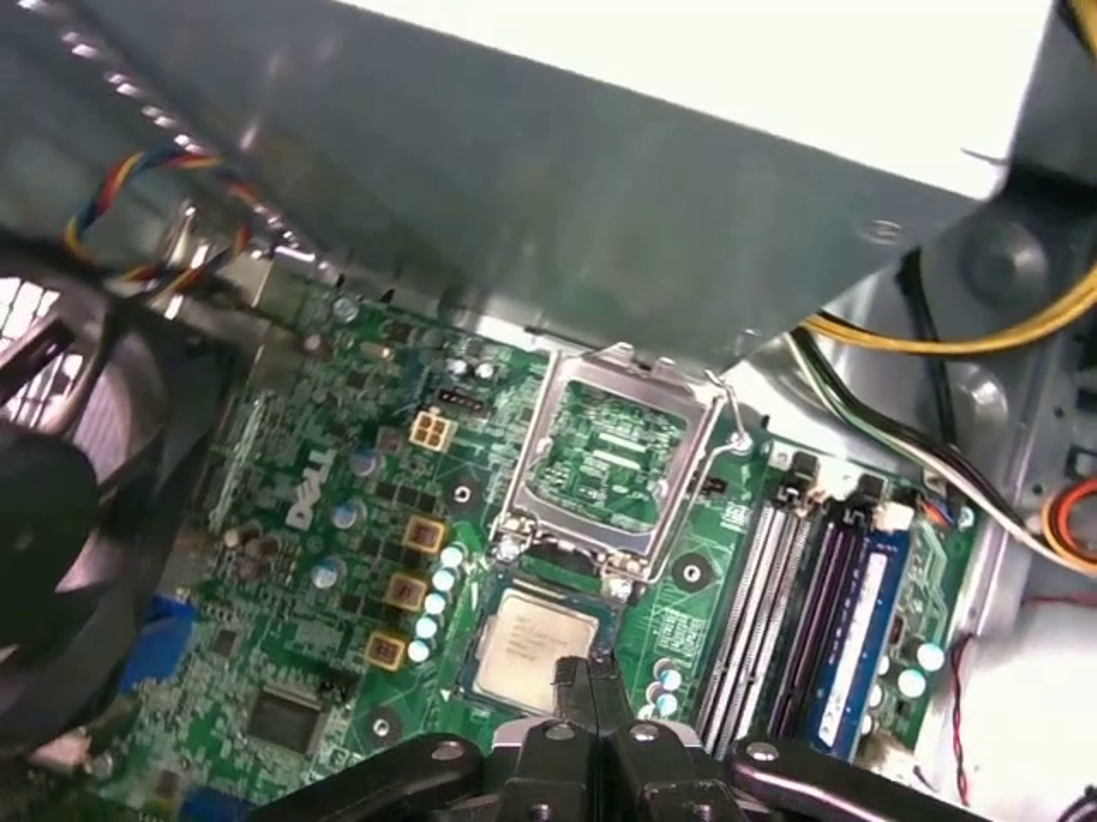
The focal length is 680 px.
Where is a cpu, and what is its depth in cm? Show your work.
Location: (537, 649)
Endpoints: (514, 703), (550, 603)
Size in the image = sqrt((550 - 514)**2 + (703 - 603)**2) = 106 px
Real size ~ 3.2 cm
Distance from the camera = focal length * real size / size in the image = 680 * 3.2 / 106 = 20.5 cm
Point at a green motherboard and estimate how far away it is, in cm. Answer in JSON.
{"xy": [309, 565], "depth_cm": 21.3}
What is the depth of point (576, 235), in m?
0.13
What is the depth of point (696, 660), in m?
0.21
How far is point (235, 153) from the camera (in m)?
0.15
